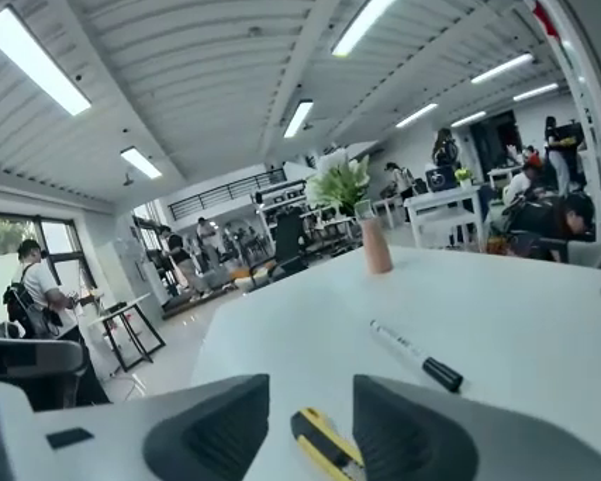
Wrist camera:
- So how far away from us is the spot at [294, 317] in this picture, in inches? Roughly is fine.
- about 17in
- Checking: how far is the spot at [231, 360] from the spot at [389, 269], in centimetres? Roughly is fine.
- about 39cm
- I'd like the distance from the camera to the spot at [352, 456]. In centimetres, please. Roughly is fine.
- about 10cm
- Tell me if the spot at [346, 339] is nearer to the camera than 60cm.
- yep
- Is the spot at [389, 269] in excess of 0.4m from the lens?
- yep
